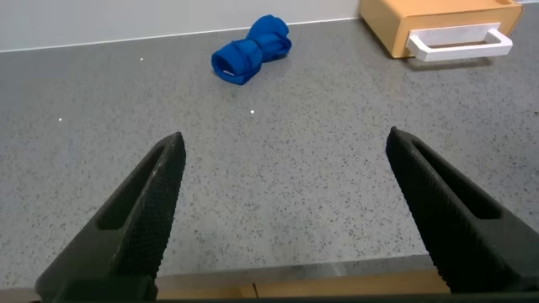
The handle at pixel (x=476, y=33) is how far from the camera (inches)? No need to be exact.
18 in
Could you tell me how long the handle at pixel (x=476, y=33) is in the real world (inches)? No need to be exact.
6 in
